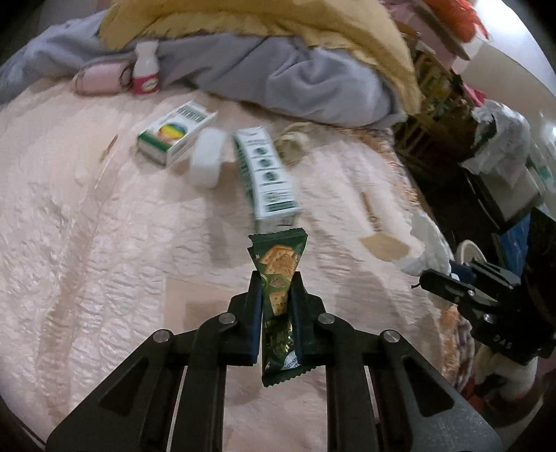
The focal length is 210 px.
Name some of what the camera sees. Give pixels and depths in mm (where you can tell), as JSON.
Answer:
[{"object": "green cracker wrapper", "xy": [278, 264], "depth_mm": 118}, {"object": "white bag", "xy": [500, 139]}, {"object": "white tub", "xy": [207, 158], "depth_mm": 194}, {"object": "small pink-labelled bottle", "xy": [146, 70], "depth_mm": 244}, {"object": "pink bedspread", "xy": [87, 243]}]

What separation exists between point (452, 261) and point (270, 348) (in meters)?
0.173

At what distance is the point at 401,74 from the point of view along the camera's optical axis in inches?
10.99

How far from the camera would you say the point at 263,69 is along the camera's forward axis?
0.854 feet

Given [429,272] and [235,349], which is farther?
[429,272]

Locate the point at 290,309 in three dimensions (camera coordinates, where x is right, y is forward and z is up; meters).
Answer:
(0.007, 0.098, -0.040)

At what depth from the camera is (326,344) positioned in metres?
0.069

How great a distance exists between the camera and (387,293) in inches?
7.56

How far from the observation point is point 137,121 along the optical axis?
242mm

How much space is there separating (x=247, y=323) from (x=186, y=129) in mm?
232

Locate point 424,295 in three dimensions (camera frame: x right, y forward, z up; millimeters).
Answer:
(177, 200, -81)

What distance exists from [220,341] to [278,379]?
4.3 cm

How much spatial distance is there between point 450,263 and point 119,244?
0.295 m

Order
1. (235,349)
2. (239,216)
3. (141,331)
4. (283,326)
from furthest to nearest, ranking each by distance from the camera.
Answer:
(239,216)
(141,331)
(283,326)
(235,349)

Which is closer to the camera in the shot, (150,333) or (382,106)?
(150,333)

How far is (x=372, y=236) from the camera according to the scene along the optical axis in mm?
238

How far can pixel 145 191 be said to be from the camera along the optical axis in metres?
0.191

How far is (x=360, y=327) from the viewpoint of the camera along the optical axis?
0.164 m
